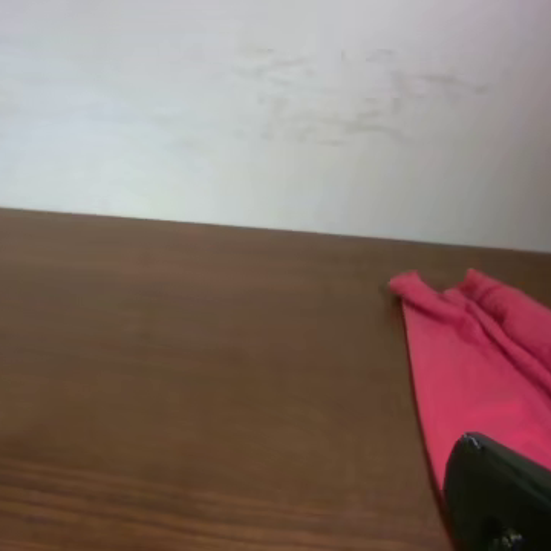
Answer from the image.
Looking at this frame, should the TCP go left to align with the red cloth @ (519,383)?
No.
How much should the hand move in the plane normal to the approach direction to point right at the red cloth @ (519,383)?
22.3 cm right; 15.3 cm down.
